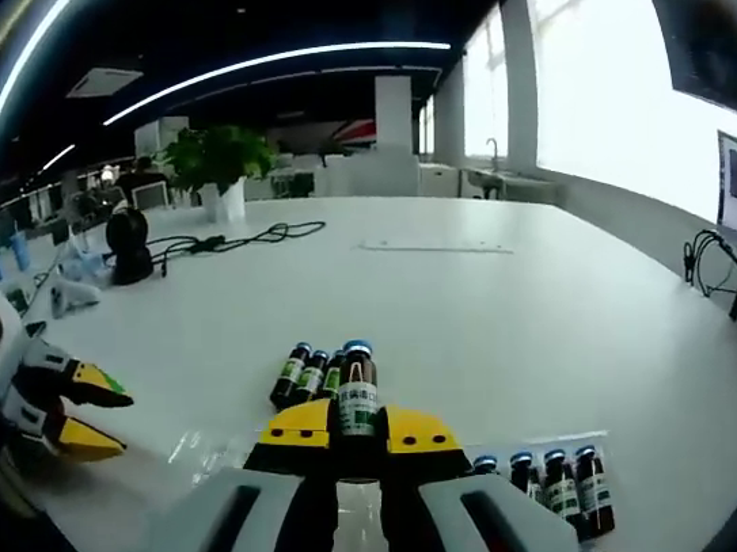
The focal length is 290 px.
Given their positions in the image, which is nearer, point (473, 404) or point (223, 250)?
point (473, 404)

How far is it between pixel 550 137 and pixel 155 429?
2.484 meters

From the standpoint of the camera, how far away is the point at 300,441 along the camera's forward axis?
0.074 meters

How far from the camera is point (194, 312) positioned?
32.9 centimetres

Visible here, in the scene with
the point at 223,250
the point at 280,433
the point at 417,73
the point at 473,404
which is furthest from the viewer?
the point at 417,73

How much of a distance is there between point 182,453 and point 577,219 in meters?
1.145

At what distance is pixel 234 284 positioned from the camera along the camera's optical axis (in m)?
0.410

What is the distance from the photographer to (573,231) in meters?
0.660

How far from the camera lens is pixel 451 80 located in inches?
159.72

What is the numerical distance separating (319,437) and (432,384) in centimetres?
17.0

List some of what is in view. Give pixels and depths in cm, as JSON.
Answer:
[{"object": "box", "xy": [546, 479], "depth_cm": 11.5}]

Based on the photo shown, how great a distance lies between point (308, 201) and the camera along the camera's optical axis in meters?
1.044

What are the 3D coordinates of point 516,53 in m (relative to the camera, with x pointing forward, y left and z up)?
(1.832, -1.412, 2.096)

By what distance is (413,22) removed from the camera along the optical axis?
8.968ft

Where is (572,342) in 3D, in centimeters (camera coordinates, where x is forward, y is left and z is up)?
(25.1, -22.2, -7.5)

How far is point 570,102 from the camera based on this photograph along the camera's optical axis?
1330mm

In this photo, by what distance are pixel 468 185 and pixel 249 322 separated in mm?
2649

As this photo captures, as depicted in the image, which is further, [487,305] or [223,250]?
[223,250]
